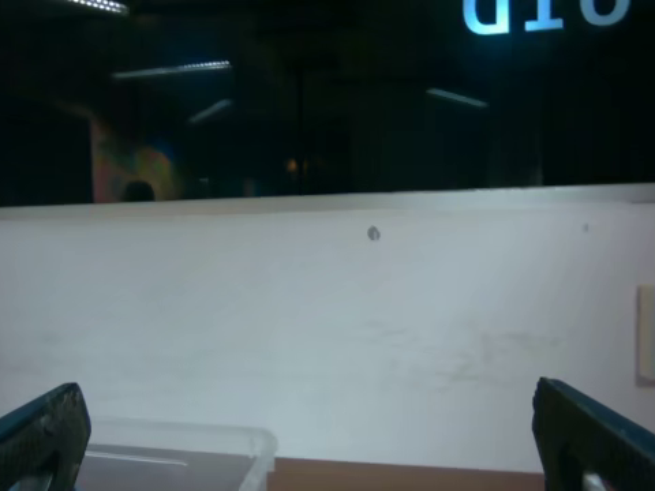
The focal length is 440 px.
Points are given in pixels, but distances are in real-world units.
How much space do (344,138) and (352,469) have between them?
46.7 centimetres

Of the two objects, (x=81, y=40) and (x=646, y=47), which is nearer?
(x=646, y=47)

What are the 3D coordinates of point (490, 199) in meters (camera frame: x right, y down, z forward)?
(0.221, -0.062, 0.615)

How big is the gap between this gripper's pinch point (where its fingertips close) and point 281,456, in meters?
0.63

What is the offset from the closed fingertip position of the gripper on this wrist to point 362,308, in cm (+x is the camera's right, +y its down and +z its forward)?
(5.5, 5.6, 54.4)

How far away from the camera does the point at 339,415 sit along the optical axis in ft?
2.12

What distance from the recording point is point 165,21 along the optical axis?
0.65m

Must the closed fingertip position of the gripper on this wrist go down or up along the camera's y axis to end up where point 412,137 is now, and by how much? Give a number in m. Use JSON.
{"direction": "up", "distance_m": 0.185}

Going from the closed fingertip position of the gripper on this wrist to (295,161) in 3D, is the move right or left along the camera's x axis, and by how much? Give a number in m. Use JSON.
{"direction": "left", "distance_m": 0.041}

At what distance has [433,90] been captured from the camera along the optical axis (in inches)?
24.29

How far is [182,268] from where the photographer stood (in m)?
0.66

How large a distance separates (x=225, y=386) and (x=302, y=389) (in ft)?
0.38

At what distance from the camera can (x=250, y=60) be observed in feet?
2.10

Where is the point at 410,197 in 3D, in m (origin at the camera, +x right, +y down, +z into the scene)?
(0.114, -0.068, 0.626)

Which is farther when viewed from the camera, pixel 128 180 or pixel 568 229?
pixel 128 180

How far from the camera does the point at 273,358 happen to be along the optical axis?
0.65m

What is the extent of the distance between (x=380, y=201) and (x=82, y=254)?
1.547 ft

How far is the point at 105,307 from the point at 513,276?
1.994 feet

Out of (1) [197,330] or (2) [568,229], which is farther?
(1) [197,330]

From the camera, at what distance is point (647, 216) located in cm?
59.5

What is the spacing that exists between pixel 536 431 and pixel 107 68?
752 mm

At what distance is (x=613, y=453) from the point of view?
70 mm

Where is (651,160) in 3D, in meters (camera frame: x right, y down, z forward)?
(0.418, -0.110, 0.593)

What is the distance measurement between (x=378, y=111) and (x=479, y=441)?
1.575ft

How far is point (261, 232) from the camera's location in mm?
649
